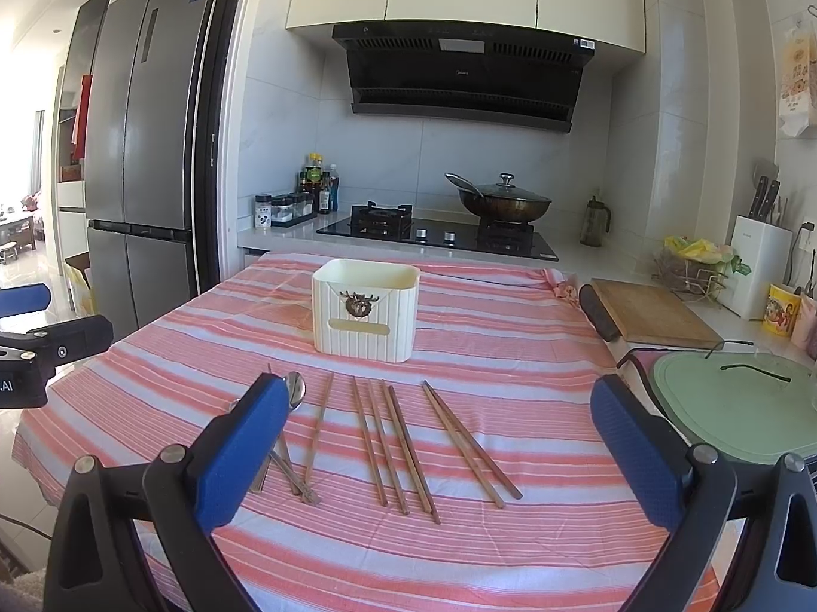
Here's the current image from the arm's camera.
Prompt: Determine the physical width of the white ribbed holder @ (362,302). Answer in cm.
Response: 16.0 centimetres

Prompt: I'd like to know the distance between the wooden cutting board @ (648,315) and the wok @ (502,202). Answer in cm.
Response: 60.3 centimetres

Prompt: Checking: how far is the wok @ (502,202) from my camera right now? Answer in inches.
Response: 43.7 inches

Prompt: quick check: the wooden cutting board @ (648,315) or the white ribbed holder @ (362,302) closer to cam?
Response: the white ribbed holder

